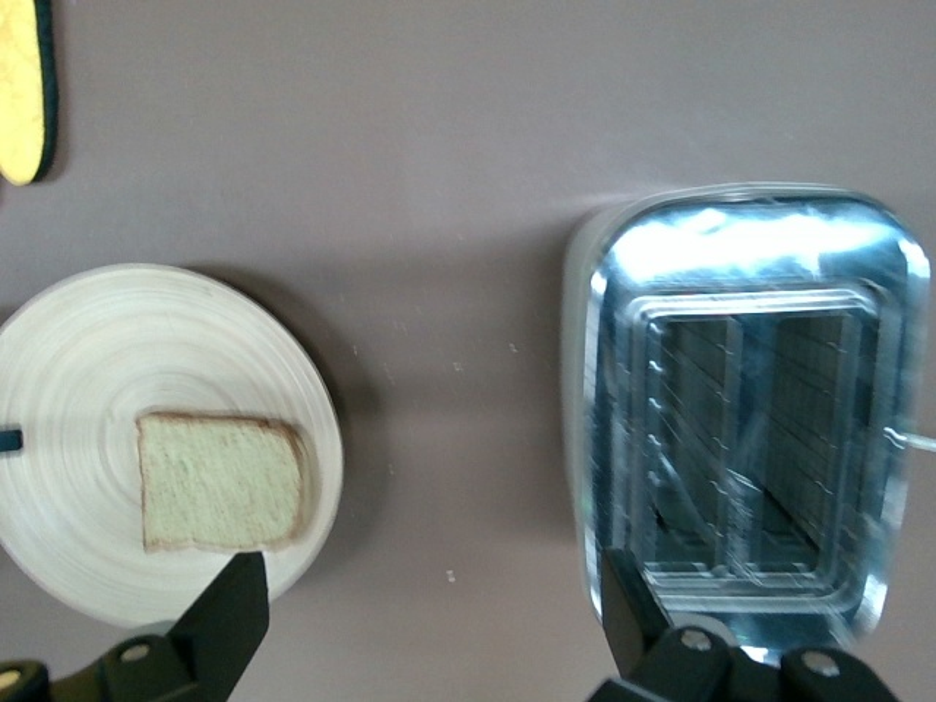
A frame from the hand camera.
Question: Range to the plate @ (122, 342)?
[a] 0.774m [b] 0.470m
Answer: b

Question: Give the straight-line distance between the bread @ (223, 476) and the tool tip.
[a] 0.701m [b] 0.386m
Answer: b

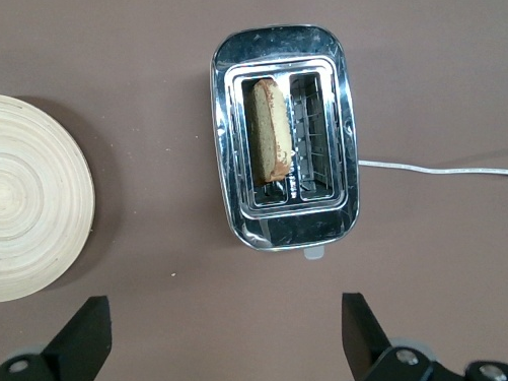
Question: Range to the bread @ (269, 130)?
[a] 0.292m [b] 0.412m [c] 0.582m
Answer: b

